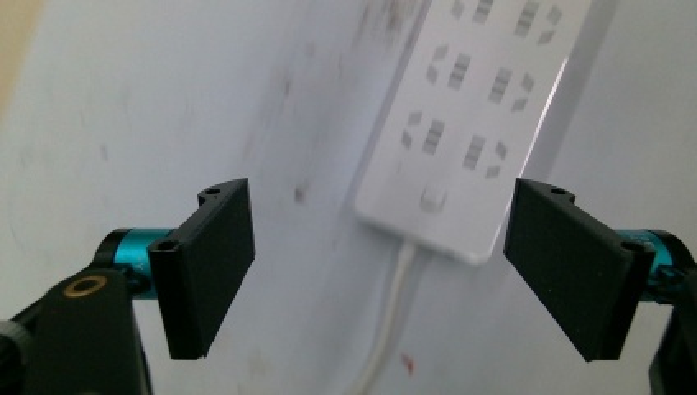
**Say the depth of the surface at (290, 362).**
About 246mm

**Say the depth of the surface at (275, 336).**
About 248mm

**Say the depth of the surface at (475, 73).**
About 209mm

**Say the depth of the surface at (548, 254).**
About 91mm

